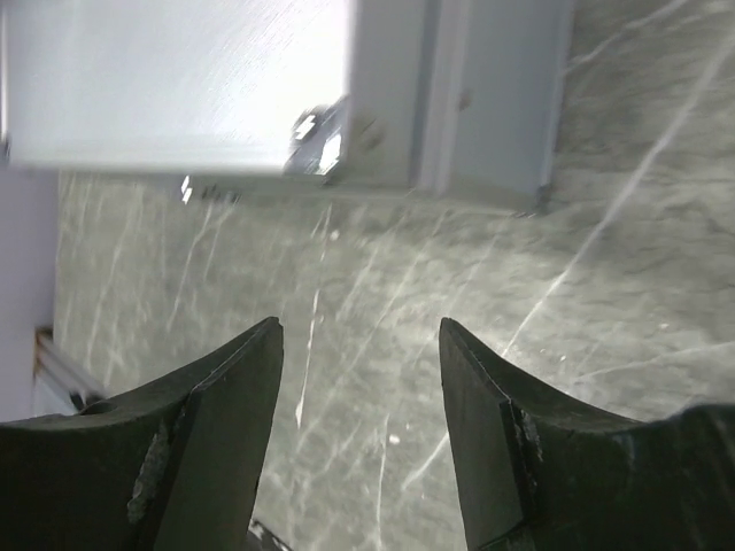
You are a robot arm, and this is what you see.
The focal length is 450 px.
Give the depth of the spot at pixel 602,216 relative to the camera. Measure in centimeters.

21.5 centimetres

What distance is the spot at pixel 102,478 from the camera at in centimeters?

5.4 centimetres

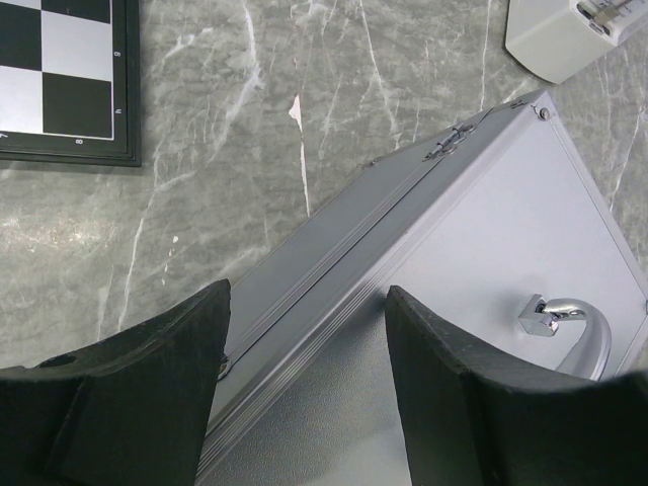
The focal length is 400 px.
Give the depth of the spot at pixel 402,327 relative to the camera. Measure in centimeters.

11.9 centimetres

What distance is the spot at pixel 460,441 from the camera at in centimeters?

6.9 centimetres

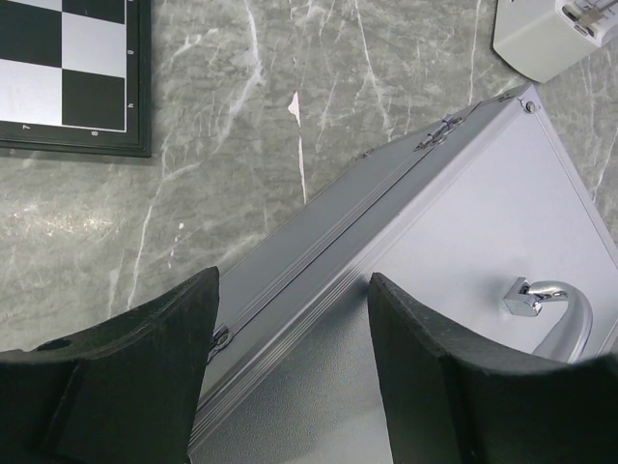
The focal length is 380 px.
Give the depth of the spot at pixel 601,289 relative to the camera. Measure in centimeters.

22.2 centimetres

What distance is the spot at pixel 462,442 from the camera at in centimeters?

6.4 centimetres

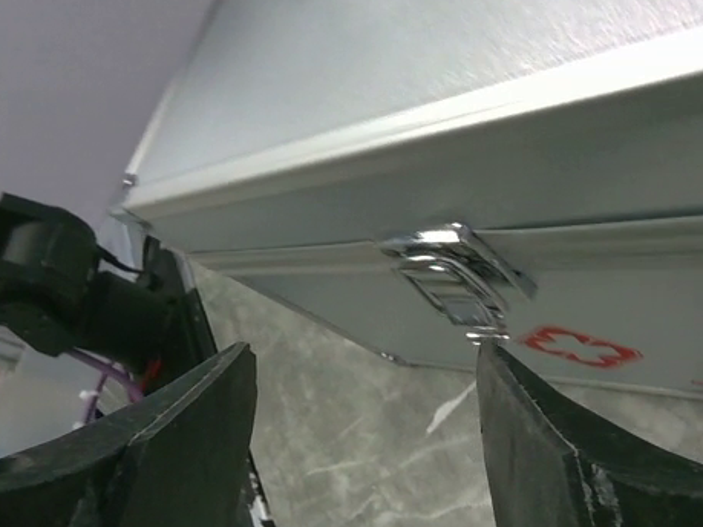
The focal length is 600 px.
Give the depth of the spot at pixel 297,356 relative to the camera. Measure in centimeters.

37.2 centimetres

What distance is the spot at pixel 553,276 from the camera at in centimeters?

14.1 centimetres

